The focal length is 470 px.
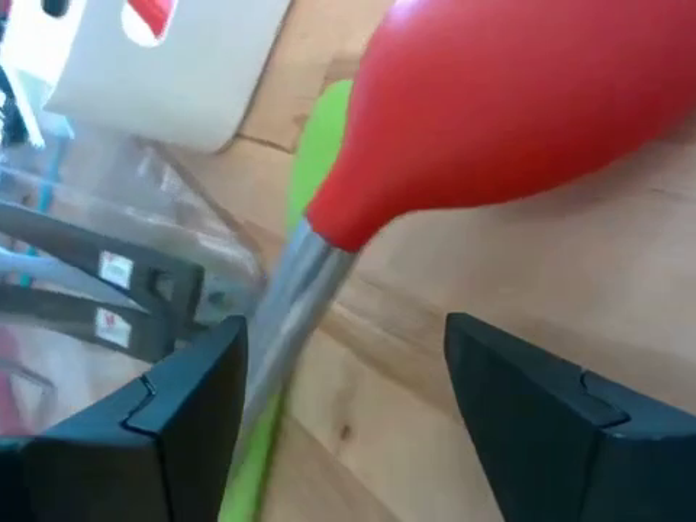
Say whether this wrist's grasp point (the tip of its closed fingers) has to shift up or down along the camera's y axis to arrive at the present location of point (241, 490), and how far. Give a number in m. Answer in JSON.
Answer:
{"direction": "down", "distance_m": 0.068}

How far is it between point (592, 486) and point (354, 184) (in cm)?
7.1

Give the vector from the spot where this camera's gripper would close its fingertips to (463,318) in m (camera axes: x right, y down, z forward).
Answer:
(0.023, -0.005, -0.004)

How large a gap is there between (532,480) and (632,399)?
0.020 m

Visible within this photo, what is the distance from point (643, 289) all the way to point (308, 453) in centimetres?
11.4

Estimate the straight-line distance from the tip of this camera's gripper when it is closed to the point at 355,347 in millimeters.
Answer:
49

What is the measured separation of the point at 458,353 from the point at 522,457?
0.085 ft

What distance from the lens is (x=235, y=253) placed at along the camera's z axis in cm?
20.5

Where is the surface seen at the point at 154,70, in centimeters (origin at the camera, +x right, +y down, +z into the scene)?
(-7.5, -7.4, 17.7)

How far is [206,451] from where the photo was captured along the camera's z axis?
7.3 centimetres

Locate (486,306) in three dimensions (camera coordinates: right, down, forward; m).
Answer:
(0.037, 0.012, 0.131)

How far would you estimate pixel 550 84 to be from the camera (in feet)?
0.304

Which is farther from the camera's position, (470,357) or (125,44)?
(125,44)

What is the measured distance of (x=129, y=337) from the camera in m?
0.208

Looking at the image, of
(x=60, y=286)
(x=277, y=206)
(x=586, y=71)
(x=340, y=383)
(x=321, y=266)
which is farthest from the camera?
(x=60, y=286)

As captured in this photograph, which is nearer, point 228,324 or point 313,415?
point 228,324

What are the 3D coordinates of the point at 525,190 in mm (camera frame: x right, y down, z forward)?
(39, -16, 107)

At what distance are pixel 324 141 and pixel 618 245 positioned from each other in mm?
107

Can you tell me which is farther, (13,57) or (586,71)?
(13,57)

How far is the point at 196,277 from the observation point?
0.595ft

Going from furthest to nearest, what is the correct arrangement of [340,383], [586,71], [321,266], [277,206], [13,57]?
[13,57] → [277,206] → [340,383] → [321,266] → [586,71]

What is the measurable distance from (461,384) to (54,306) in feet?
0.728

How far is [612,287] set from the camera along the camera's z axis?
11.1cm

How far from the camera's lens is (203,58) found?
19.0cm

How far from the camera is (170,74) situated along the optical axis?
0.597 ft

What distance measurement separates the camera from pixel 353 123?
0.110m

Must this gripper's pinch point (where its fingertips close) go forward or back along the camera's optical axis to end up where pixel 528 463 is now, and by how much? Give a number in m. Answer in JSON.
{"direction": "back", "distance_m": 0.032}
